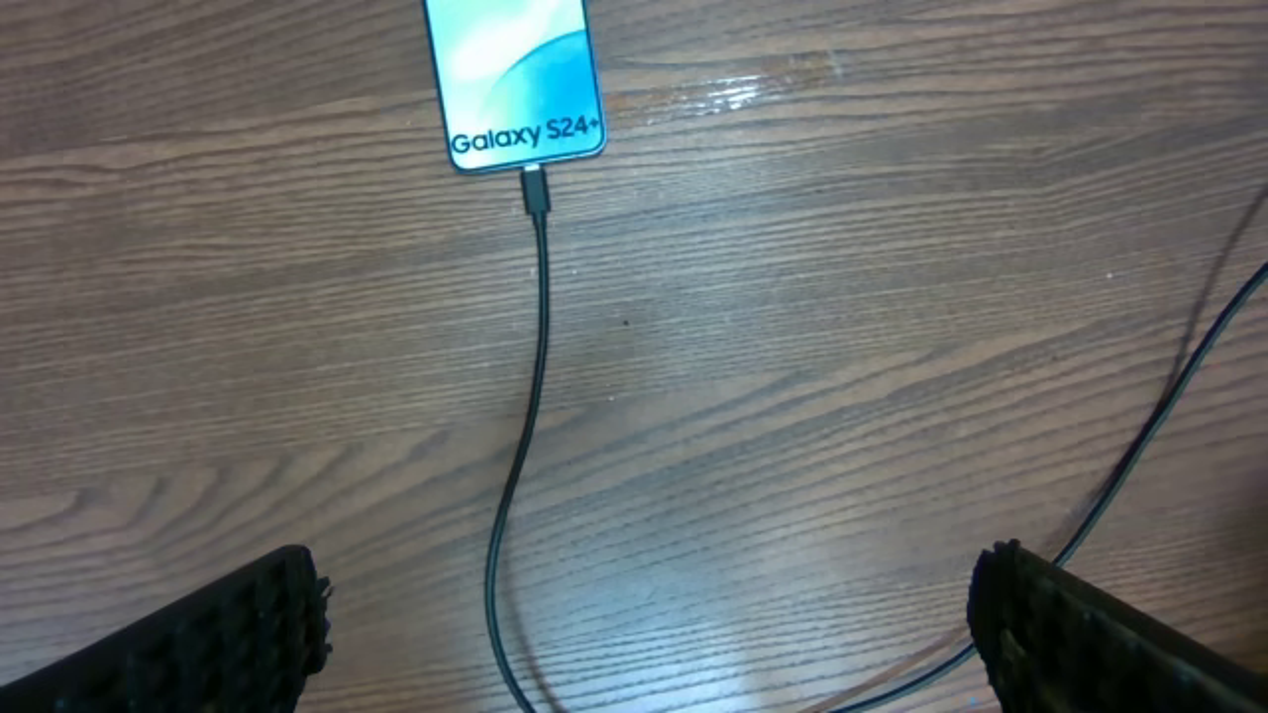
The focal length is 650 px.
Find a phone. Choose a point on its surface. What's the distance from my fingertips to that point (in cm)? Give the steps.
Where the fingertips would meet: at (629, 585), depth ~ 9.5 cm
Phone: at (512, 52), depth ~ 29.8 cm
Ahead = object depth - fingertip depth = 29.8 - 9.5 = 20.3 cm
Right of the fingertips ~ -5.6 cm
Down from the fingertips ~ -17.6 cm
Distance = sqrt(ahead**2 + right**2 + down**2) = sqrt(20.3**2 + (-5.6)**2 + (-17.6)**2) = 27.4 cm
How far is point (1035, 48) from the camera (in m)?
0.315
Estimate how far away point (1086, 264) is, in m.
0.323
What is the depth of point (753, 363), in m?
0.321
